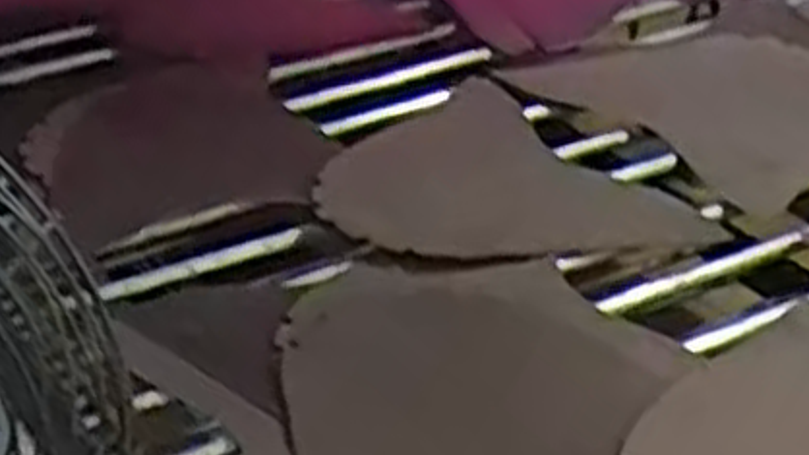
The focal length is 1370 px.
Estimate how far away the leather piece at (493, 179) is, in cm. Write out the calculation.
Endpoints: (320, 213), (674, 198)
Physical size ~ 24.8 cm
Apparent size = sqrt((674 - 320)**2 + (213 - 198)**2) = 354 px
Depth = focal length * physical size / apparent size = 1370 * 24.8 / 354 = 96.0 cm
